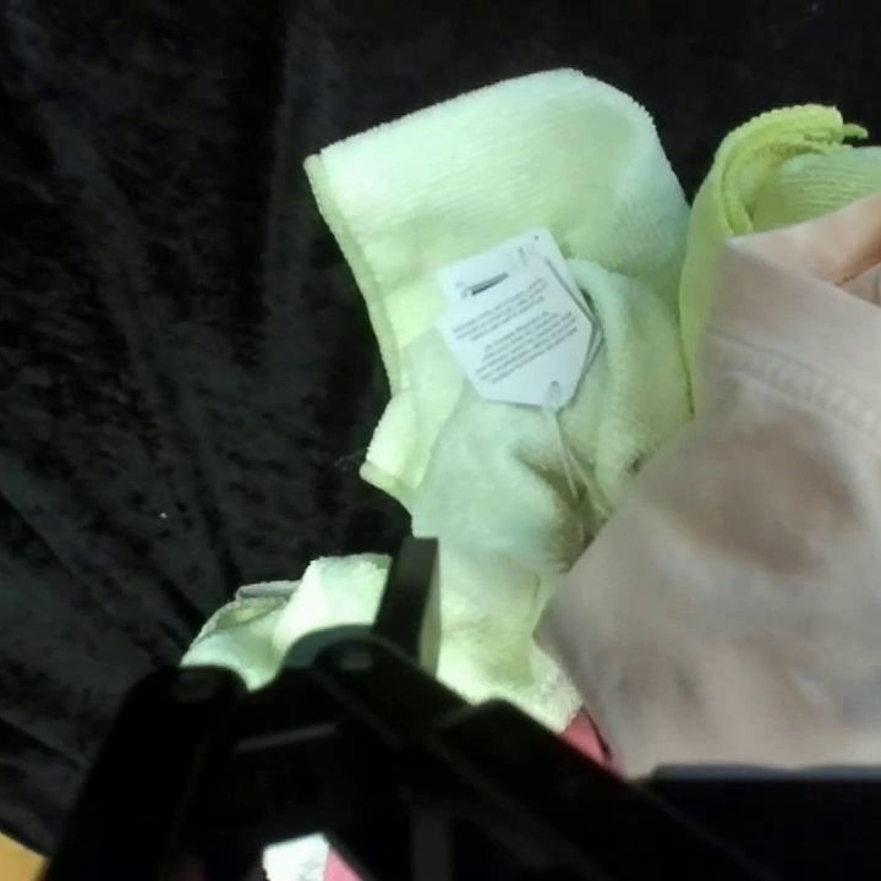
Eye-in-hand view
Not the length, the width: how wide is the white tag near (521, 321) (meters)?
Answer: ~0.038 meters
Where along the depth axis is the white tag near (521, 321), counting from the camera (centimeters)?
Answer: ~24.0 centimeters
